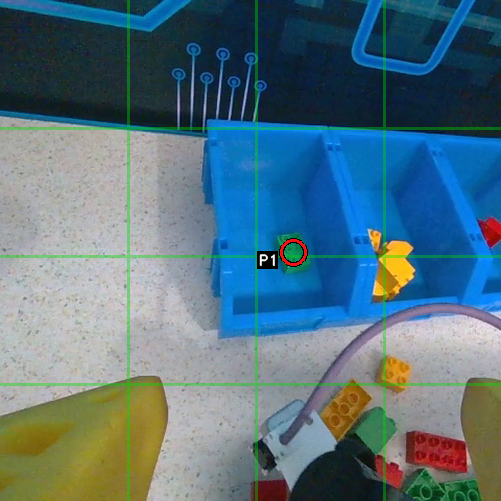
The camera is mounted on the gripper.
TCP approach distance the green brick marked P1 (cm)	39
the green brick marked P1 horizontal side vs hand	left
